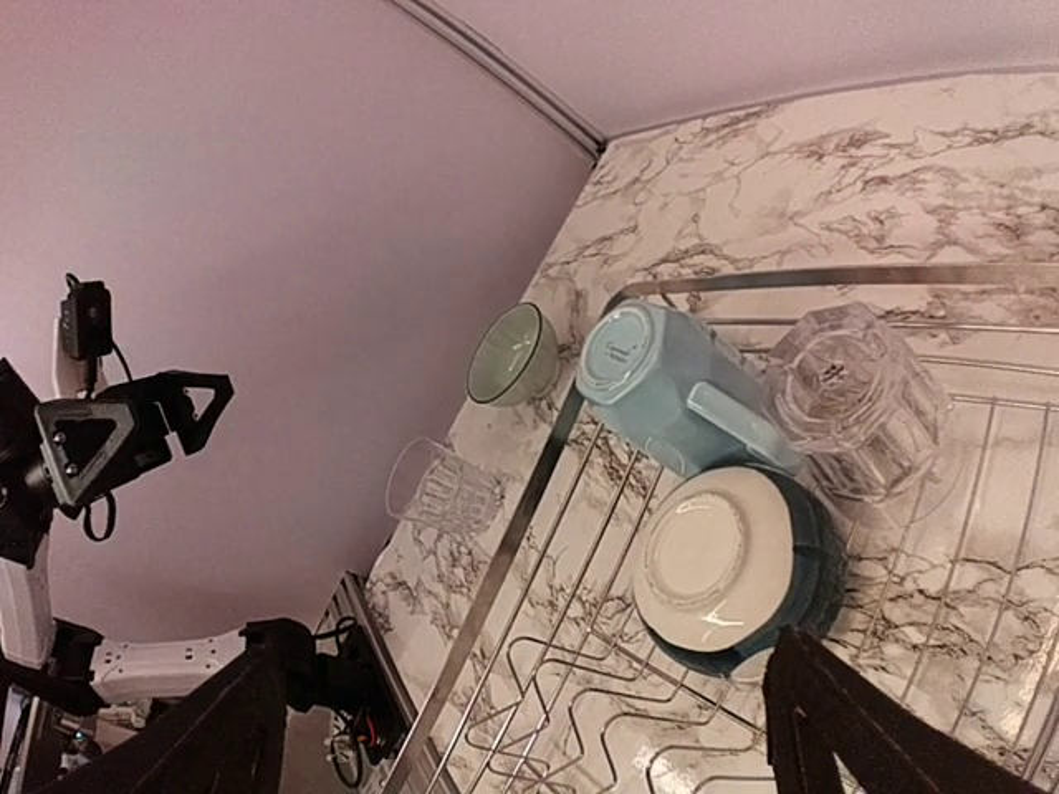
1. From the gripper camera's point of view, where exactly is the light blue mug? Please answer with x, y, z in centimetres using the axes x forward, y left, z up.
26.6, -6.8, 0.6
